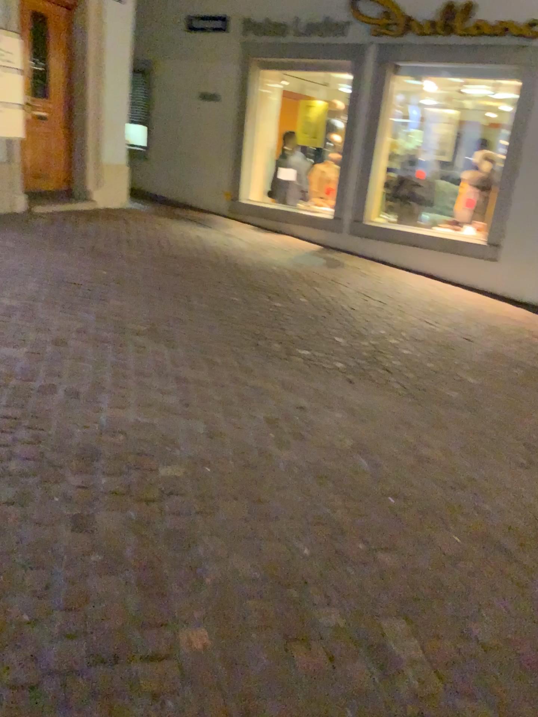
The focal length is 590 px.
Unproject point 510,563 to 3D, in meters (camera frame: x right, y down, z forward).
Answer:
(0.94, 0.82, 2.30)

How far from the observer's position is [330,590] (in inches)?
75.2

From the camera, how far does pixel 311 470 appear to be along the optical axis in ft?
8.56

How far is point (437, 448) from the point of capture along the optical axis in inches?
123

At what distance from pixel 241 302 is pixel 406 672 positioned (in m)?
3.54

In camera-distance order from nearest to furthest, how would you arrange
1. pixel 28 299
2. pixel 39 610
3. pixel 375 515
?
pixel 39 610 → pixel 375 515 → pixel 28 299

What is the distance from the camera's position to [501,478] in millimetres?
2959

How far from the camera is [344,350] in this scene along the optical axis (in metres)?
4.33

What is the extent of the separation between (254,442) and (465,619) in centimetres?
116

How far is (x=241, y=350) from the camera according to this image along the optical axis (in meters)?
3.84

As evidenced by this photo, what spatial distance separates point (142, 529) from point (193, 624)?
0.42 metres

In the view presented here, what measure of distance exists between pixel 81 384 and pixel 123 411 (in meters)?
0.32

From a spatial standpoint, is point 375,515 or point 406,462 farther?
point 406,462

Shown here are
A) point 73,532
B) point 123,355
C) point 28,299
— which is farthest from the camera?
point 28,299

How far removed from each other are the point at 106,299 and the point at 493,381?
2.93 meters

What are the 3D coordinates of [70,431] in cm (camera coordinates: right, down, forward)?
(-82, 33, 245)

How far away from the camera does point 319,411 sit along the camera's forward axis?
10.6 ft

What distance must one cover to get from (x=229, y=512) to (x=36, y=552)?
2.26ft

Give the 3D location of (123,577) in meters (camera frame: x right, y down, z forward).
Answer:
(-0.43, 0.67, 1.75)

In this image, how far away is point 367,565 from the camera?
6.80ft

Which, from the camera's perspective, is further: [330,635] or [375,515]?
[375,515]

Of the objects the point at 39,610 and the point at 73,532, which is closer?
the point at 39,610

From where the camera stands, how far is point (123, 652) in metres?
1.51
